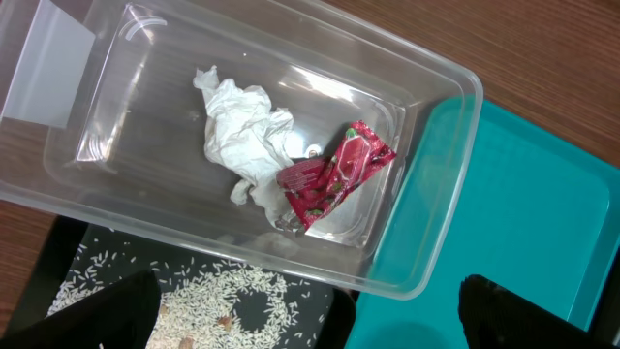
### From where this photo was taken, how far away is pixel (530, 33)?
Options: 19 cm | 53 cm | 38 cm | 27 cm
38 cm

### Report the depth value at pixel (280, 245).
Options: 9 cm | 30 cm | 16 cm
30 cm

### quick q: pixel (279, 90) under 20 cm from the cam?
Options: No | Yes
No

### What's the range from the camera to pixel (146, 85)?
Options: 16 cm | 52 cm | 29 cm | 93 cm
29 cm

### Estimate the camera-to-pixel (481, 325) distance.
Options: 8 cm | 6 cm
8 cm

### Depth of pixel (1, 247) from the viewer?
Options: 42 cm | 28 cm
28 cm

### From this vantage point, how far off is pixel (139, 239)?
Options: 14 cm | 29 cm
29 cm

